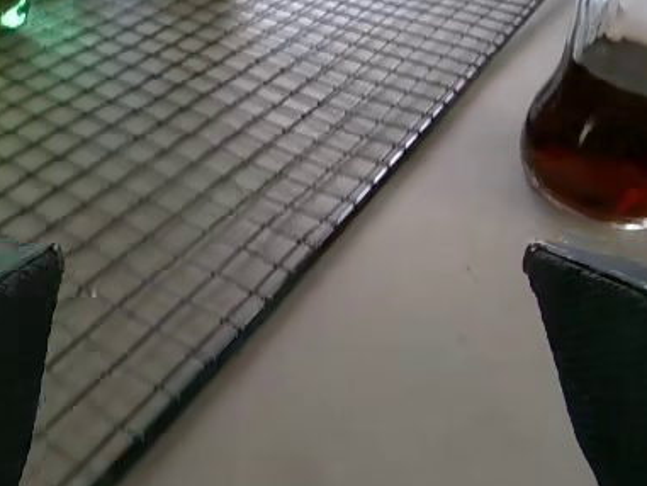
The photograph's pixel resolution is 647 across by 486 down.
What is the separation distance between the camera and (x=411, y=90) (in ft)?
0.89

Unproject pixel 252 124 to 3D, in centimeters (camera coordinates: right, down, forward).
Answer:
(-2.6, -4.3, 24.0)

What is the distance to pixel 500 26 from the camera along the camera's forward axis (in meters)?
0.33

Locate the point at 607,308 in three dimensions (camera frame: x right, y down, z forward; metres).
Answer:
(0.034, 0.008, 0.086)

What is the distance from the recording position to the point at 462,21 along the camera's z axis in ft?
1.07

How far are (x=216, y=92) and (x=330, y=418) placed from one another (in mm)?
145

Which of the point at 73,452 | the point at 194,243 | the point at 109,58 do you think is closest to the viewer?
the point at 73,452

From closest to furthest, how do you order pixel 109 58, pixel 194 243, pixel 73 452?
pixel 73 452, pixel 194 243, pixel 109 58

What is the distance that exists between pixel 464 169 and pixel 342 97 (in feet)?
0.18

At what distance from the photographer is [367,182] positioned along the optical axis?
0.736ft

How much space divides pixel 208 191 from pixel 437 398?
0.09m

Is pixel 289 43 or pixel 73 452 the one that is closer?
pixel 73 452

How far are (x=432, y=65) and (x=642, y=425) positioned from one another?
231 mm

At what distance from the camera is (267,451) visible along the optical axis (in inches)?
5.87

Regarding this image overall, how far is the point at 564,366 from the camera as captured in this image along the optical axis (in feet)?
0.32

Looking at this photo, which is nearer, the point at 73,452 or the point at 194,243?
the point at 73,452

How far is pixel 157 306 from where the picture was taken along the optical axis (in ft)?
0.56

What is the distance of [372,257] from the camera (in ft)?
0.66

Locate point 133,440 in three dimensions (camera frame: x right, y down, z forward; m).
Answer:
(-0.041, 0.043, 0.144)

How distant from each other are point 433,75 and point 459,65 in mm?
16

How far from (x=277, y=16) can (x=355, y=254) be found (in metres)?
0.16

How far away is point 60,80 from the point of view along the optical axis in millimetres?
250

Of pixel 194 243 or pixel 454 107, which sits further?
pixel 454 107
